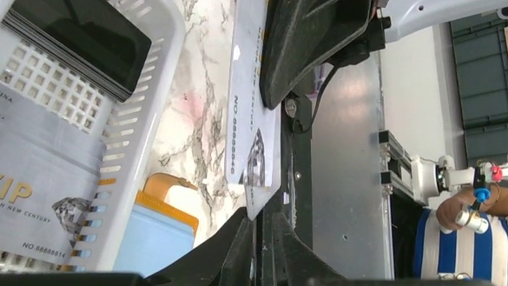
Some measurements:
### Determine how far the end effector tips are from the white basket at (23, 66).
around 18.1 centimeters

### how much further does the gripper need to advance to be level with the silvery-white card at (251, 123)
around 1.7 centimeters

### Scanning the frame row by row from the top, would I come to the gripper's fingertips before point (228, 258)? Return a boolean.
true

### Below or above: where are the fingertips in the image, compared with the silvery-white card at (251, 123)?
below

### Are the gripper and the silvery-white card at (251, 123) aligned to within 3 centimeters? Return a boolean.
false

